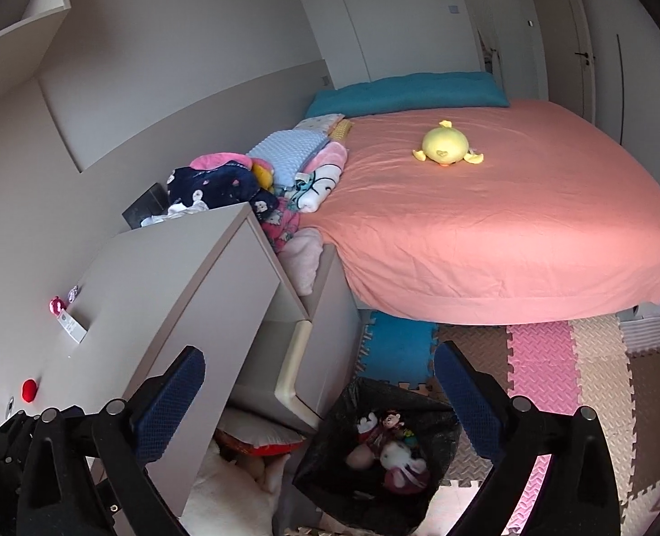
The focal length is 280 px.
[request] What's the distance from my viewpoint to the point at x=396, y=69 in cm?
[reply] I'd estimate 215.5 cm.
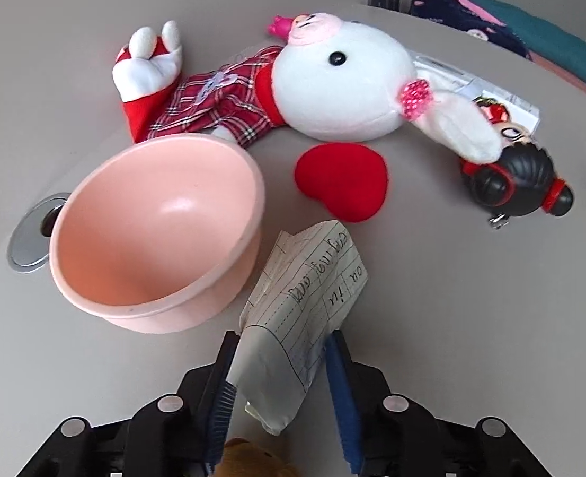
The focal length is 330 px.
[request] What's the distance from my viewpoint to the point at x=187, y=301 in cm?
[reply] I'd estimate 9.3 cm.
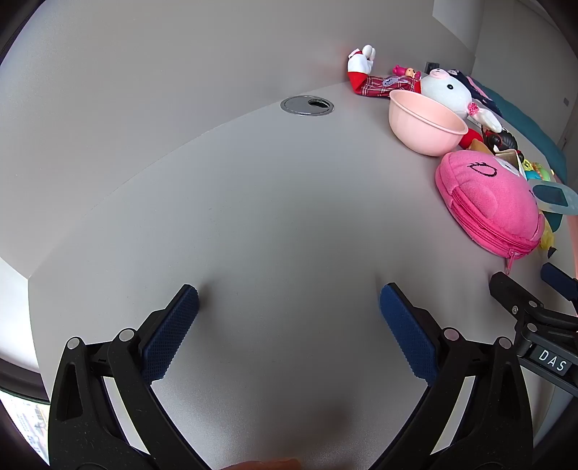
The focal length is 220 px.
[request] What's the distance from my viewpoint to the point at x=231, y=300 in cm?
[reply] I'd estimate 11.1 cm.
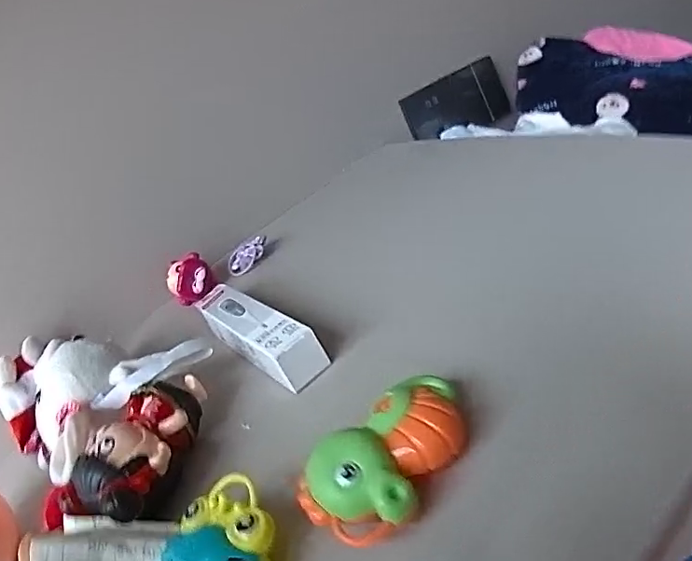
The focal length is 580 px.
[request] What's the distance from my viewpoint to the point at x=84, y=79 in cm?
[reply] I'd estimate 47.2 cm.
